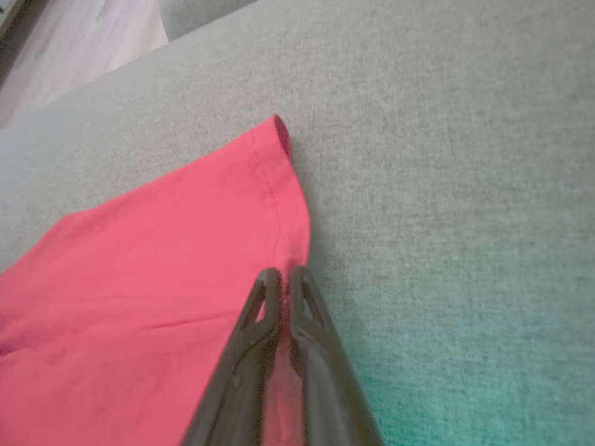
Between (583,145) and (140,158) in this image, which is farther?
(140,158)

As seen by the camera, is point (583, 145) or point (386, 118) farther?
point (386, 118)

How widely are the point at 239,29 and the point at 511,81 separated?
0.189 metres

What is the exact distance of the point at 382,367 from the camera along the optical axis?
4.34 inches

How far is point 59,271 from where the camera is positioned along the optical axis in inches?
7.28

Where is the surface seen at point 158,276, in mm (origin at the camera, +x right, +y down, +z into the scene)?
(-66, 25, 156)

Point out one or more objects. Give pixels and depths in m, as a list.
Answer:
- hem (289, 203): 0.142 m

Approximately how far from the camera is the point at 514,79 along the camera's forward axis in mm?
137

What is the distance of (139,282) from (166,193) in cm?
4.8

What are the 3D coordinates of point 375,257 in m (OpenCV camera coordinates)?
(0.029, 0.013, 0.126)

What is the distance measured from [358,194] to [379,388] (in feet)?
0.240

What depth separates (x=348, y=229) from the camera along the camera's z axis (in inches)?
5.32

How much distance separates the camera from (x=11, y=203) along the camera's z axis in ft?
0.913

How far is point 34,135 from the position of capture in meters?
0.334

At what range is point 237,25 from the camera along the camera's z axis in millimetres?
258

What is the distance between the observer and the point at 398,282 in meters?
0.119

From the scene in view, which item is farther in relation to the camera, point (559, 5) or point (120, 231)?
point (120, 231)
